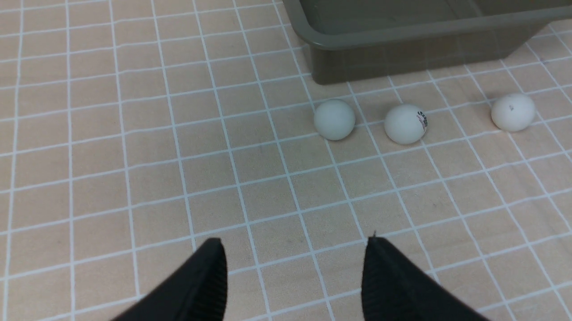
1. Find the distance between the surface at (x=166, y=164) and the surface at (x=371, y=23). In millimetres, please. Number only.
299
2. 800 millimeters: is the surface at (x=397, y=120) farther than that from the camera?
no
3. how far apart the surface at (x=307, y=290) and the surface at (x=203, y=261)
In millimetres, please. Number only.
243
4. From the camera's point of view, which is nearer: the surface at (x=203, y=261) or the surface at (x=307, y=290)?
surface at (x=203, y=261)
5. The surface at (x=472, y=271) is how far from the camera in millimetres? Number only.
344
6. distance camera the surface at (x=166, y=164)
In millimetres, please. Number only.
373
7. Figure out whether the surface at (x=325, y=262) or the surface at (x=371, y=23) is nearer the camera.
surface at (x=325, y=262)
